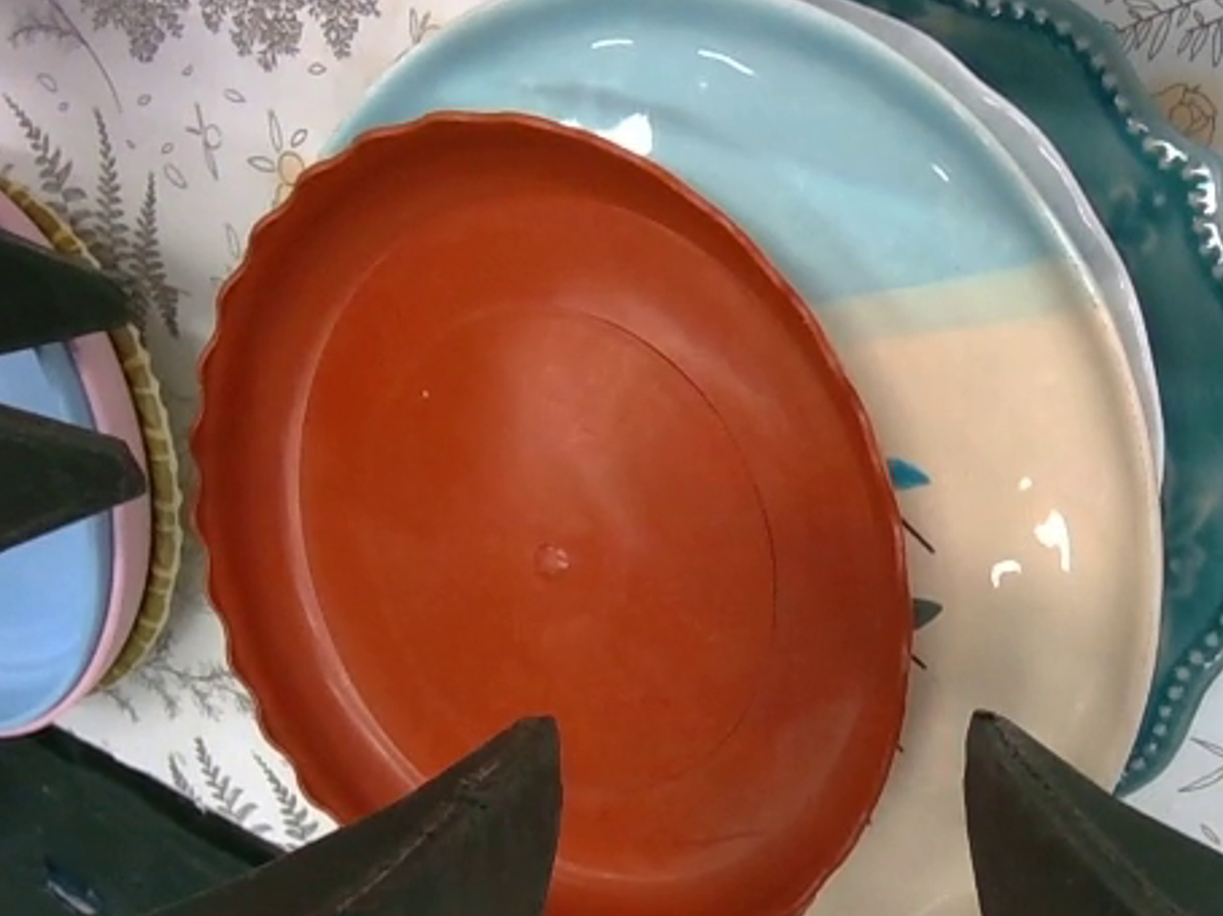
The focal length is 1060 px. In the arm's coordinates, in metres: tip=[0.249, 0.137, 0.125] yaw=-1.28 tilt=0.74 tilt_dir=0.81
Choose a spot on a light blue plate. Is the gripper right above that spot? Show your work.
Light blue plate: at (6, 631)
Going straight down, the gripper lands at: (873, 649)
Error right in the image ≈ -0.321 m
Error up in the image ≈ -0.045 m
Image right, in the arm's axes = (cos(yaw), sin(yaw)) = (cos(-1.28), sin(-1.28)) = (0.287, -0.958)
Image up, in the arm's axes = (-sin(yaw), cos(yaw)) = (0.958, 0.287)
Move = error right × image right + error up × image up = -0.321 × (0.287, -0.958) + (-0.045) × (0.958, 0.287) = (-0.135, 0.295) m
Target = tip + move = (0.249, 0.137) + (-0.135, 0.295) = (0.114, 0.432) m
Length of the move = √((-0.135)² + 0.295²) = 0.324 m
Lined up (within 0.02 m)? 0.324 ≥ 0.02, so no
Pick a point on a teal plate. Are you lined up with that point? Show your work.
Teal plate: at (1030, 44)
Going straight down, the gripper lands at: (873, 649)
Error right in the image ≈ 0.014 m
Error up in the image ≈ 0.106 m
Image right, in the arm's axes = (cos(yaw), sin(yaw)) = (cos(-1.28), sin(-1.28)) = (0.287, -0.958)
Image up, in the arm's axes = (-sin(yaw), cos(yaw)) = (0.958, 0.287)
Move = error right × image right + error up × image up = 0.014 × (0.287, -0.958) + 0.106 × (0.958, 0.287) = (0.106, 0.017) m
Target = tip + move = (0.249, 0.137) + (0.106, 0.017) = (0.355, 0.154) m
Length of the move = √(0.106² + 0.017²) = 0.107 m
Lined up (within 0.02 m)? 0.107 ≥ 0.02, so no
